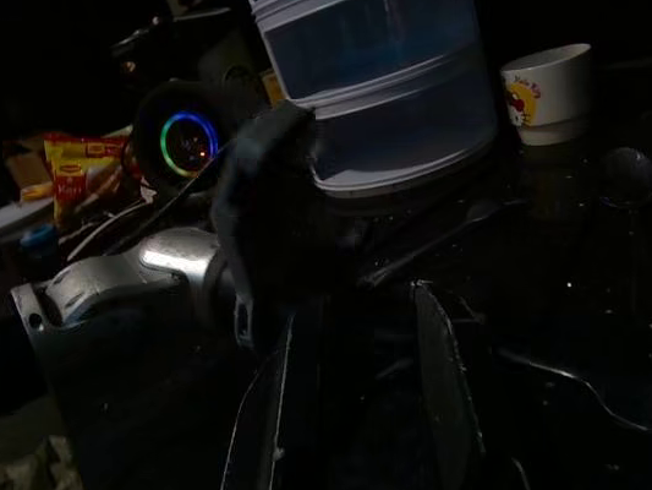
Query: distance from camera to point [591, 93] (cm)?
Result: 46.5 cm.
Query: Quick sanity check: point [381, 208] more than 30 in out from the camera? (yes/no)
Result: No.
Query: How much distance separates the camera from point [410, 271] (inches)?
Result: 14.1 in.
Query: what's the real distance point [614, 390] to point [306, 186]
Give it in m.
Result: 0.173 m.
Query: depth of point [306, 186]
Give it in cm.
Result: 26.0 cm.
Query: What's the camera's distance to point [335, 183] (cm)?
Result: 56.2 cm.
